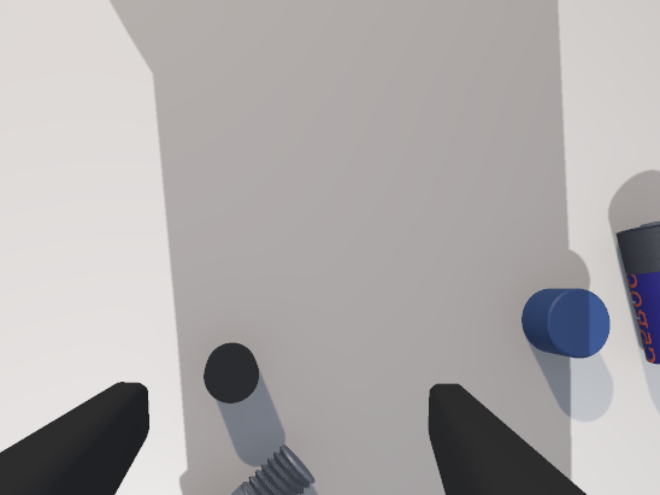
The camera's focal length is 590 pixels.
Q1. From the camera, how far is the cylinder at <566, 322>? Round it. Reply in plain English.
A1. Around 25 cm.

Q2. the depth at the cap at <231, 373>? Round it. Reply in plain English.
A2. Around 23 cm.

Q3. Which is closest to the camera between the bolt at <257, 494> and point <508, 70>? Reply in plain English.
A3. That's the bolt at <257, 494>.

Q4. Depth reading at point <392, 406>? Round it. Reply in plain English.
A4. Roughly 26 cm from the viewpoint.

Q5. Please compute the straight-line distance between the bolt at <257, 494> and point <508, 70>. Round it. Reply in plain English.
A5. ~22 cm

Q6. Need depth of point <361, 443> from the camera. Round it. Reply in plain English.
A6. Roughly 26 cm.

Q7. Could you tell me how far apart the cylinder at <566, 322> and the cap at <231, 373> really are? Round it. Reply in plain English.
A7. roughly 14 cm

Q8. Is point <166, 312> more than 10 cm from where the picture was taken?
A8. Yes

